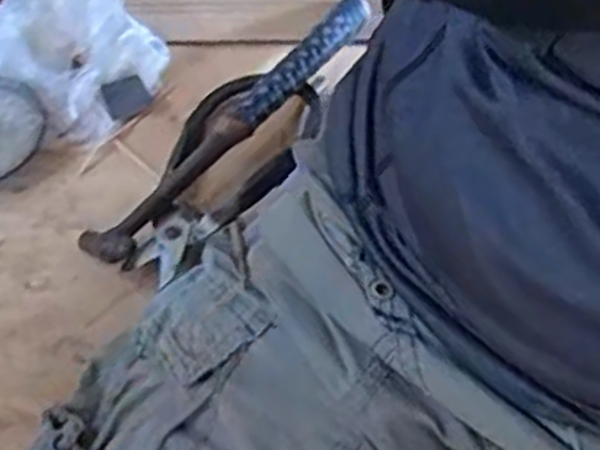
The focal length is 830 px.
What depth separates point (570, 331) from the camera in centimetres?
30.5

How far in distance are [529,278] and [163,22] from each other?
47.4cm

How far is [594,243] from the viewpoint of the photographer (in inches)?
11.25

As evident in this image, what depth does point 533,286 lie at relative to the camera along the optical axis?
300 millimetres

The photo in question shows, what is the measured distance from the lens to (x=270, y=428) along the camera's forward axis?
384mm

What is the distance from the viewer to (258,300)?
41.9cm

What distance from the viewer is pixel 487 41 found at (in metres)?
0.304

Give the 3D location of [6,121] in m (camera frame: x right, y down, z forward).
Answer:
(-0.221, -0.078, 0.612)

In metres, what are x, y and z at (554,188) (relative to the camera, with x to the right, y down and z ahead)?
(0.087, -0.013, 0.289)

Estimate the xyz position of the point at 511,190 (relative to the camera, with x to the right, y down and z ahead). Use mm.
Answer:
(75, -12, 296)

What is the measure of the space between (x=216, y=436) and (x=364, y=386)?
7.4 cm

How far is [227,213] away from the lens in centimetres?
56.3

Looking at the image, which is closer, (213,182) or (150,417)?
(150,417)

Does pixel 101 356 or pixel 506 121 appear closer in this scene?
pixel 506 121

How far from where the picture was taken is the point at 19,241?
1.846 feet

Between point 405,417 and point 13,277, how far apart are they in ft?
0.954

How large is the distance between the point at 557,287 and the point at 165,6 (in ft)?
1.577

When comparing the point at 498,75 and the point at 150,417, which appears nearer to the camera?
the point at 498,75

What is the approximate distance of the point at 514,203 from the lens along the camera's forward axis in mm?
296

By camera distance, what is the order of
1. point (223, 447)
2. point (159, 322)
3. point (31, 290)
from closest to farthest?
point (223, 447) < point (159, 322) < point (31, 290)

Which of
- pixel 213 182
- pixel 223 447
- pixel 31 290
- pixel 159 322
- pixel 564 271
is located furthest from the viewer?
pixel 213 182

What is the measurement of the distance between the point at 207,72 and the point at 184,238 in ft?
0.625
